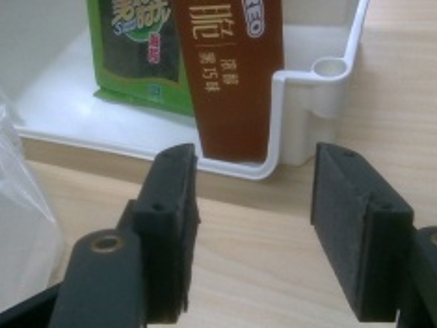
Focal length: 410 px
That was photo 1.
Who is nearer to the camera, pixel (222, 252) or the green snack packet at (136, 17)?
pixel (222, 252)
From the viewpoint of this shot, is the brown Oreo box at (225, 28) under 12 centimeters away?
no
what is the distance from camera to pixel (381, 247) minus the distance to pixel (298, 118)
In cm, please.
-14.0 centimeters
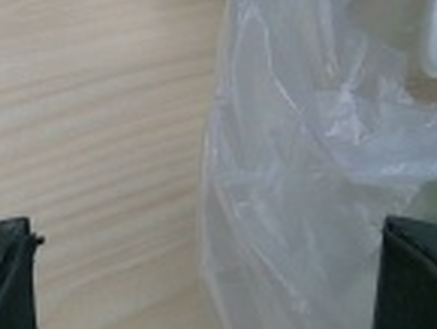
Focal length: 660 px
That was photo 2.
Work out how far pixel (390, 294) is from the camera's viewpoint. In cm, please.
9.9 centimeters
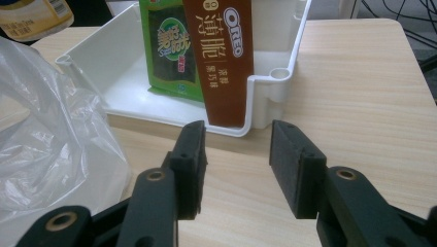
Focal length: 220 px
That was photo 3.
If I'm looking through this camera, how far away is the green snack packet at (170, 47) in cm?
28.7 centimeters
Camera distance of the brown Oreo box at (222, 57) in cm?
20.0 centimeters
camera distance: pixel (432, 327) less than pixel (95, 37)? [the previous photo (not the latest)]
yes
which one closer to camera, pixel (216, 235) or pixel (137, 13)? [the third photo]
pixel (216, 235)
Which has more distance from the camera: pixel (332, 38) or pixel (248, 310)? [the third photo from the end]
pixel (332, 38)
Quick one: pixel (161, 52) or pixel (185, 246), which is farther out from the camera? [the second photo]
pixel (161, 52)
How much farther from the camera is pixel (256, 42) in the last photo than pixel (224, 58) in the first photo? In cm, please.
15.1 centimeters
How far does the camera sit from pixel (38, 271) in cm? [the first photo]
22.7 centimeters
